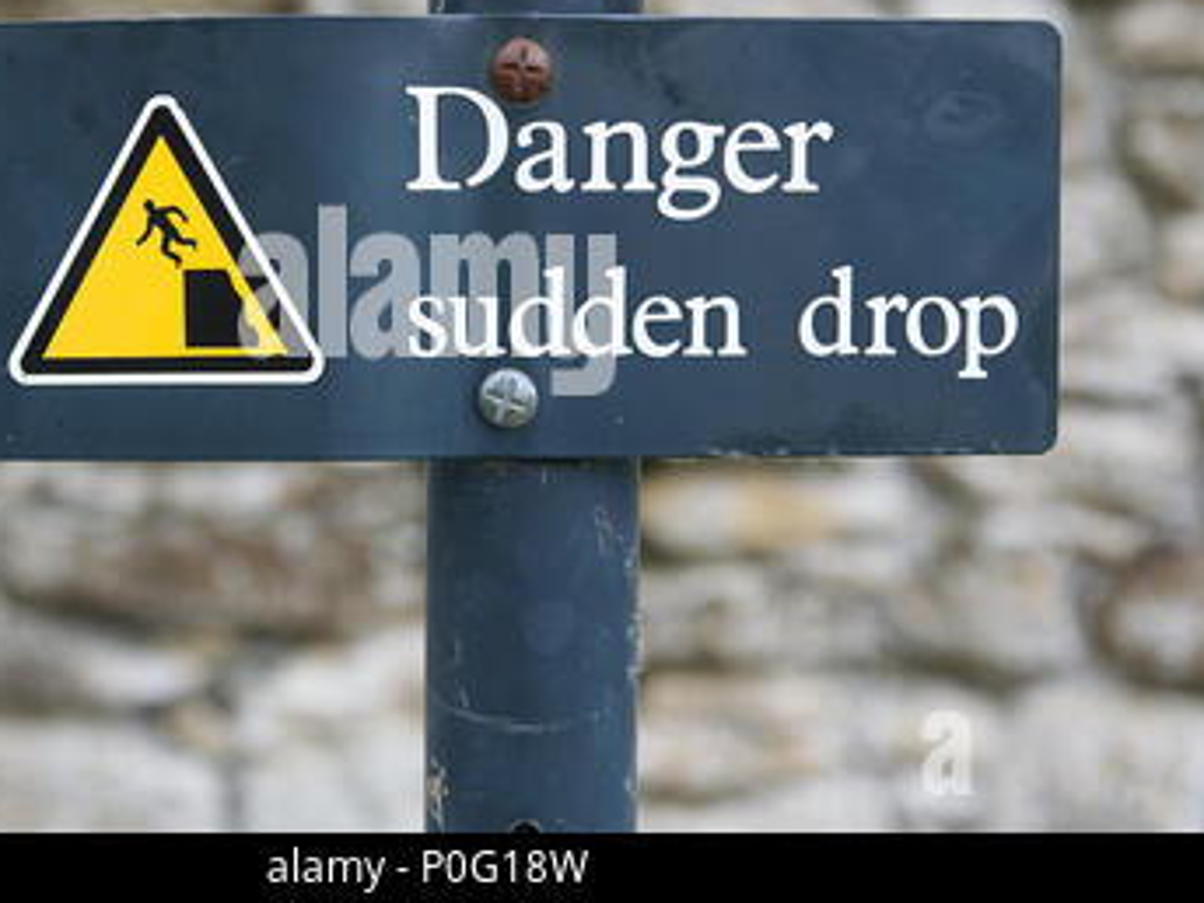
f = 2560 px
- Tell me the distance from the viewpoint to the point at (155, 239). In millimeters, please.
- 583 mm
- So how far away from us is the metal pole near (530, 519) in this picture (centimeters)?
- 59.0 cm
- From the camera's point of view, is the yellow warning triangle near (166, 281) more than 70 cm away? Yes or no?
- No
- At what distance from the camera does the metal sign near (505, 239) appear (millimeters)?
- 579 mm
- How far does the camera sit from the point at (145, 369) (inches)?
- 23.1 in
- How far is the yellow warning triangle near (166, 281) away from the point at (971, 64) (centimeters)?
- 19.2 cm
